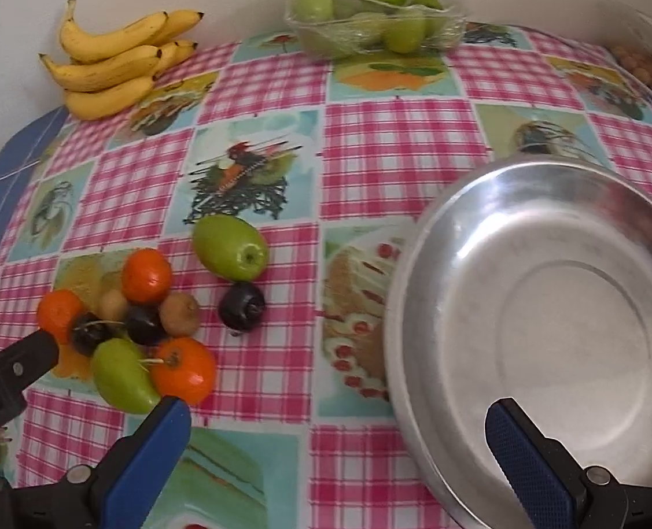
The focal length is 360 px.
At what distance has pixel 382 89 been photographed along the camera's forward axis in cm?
28.8

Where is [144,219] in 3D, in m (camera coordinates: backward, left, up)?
(-0.263, 0.148, 0.039)

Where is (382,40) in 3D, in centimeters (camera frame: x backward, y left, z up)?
(-30.9, -5.6, 23.1)

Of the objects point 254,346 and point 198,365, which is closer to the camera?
point 198,365

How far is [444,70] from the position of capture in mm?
294

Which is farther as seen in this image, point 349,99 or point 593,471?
point 349,99

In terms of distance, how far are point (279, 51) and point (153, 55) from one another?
14.9 centimetres

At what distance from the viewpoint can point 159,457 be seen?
7.8 cm

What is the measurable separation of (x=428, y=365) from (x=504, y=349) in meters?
0.046

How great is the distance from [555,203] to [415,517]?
8.13 inches

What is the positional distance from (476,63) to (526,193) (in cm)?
19.7

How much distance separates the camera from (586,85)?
26.9cm

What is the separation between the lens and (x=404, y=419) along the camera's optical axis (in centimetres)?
13.4

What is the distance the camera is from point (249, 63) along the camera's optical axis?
0.363 meters

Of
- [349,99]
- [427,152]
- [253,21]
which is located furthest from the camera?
[253,21]

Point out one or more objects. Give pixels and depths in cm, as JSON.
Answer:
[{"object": "empty steel bowl", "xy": [559, 351], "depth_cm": 16.4}]

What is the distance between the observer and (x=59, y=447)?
178 mm

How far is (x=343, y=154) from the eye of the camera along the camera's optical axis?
25.7cm
